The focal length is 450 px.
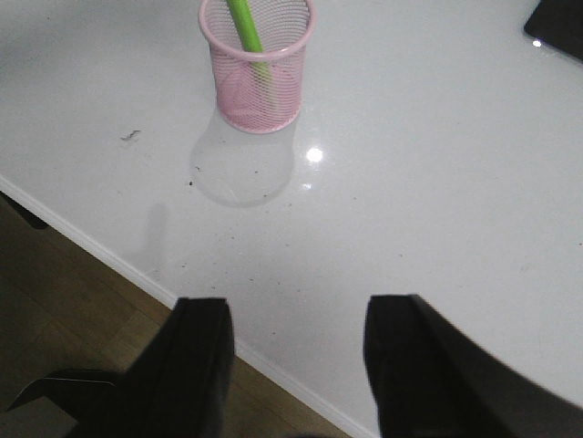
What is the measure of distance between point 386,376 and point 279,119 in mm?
334

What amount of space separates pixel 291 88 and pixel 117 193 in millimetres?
171

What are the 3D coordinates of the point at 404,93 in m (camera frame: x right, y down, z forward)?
(0.113, -0.113, 0.443)

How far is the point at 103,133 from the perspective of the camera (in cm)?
40.5

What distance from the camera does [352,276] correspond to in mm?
359

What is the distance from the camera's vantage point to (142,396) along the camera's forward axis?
78 millimetres

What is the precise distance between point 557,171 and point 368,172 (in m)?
0.17

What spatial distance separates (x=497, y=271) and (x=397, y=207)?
0.309 feet

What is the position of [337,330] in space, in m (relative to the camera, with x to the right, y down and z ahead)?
(0.037, 0.092, 0.340)

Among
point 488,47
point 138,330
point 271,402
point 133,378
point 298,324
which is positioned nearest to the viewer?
point 133,378

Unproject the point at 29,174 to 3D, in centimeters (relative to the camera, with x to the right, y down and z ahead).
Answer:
(-22.0, -2.9, 38.4)

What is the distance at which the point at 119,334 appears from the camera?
3.390 ft

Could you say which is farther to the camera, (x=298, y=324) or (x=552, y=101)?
(x=552, y=101)

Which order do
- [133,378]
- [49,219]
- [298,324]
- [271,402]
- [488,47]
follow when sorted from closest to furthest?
[133,378], [298,324], [49,219], [488,47], [271,402]

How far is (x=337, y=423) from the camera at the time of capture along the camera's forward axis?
31.4 cm

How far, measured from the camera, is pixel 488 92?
0.45 metres

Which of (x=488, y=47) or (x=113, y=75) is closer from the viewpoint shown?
(x=113, y=75)

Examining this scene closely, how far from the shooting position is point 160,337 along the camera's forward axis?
9.4 centimetres

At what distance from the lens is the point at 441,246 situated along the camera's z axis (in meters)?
0.37

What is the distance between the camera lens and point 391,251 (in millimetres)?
370

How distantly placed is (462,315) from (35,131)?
39.3 centimetres

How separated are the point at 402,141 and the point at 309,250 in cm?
14.0

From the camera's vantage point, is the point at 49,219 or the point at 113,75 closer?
the point at 49,219
